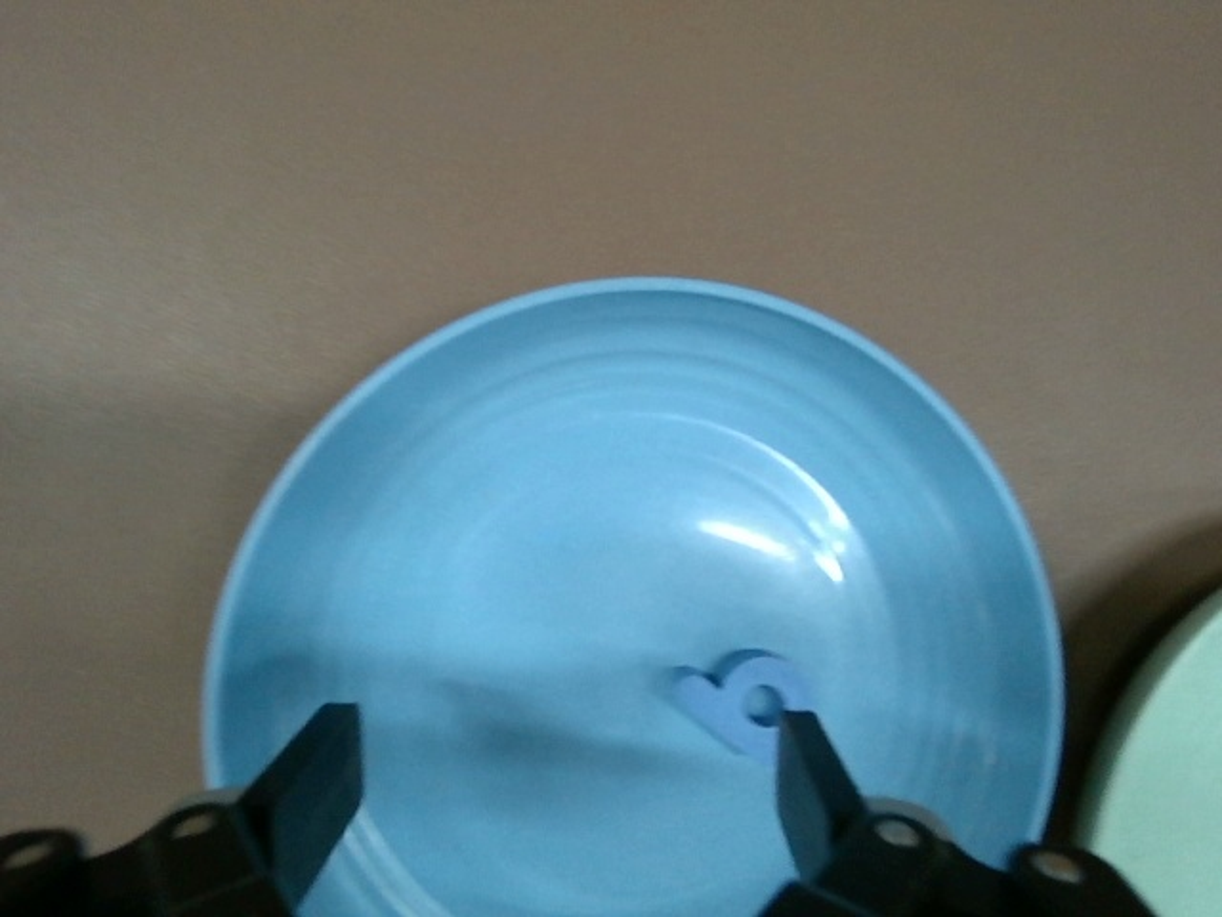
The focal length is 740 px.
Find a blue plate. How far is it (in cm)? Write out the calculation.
Position in the image: (608, 486)
Opposite edges: (224, 597), (1049, 597)
Size in the image = 1049 − 224 = 825 px
True size ≈ 19.0 cm
Distance from the camera = focal length × true size ÷ size in the image = 740 × 19.0 ÷ 825 = 17.0 cm
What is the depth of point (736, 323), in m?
0.177
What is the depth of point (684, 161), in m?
0.198
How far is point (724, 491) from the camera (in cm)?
19.2
